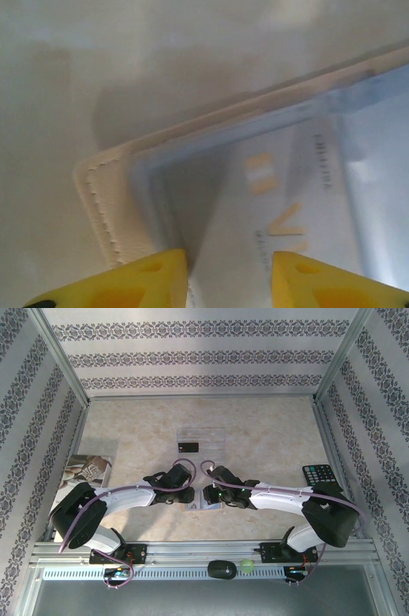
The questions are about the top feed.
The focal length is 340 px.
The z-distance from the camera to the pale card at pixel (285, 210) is 0.109 m.
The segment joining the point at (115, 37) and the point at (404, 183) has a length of 0.109 m.
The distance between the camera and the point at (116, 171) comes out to 0.102 m.
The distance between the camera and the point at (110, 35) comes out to 0.098 m.
